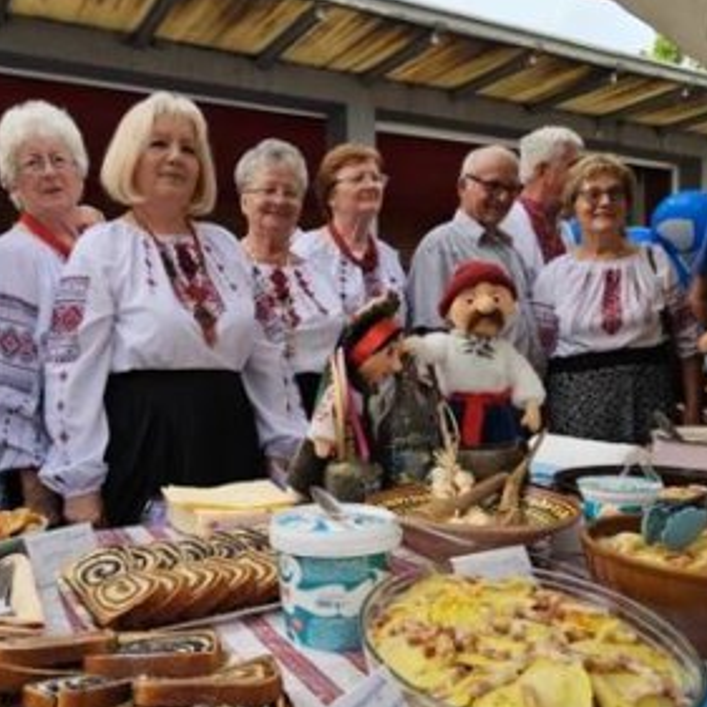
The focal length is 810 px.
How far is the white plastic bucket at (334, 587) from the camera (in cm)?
94.8
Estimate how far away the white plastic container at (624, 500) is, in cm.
120.1
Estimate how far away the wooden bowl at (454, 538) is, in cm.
109.2
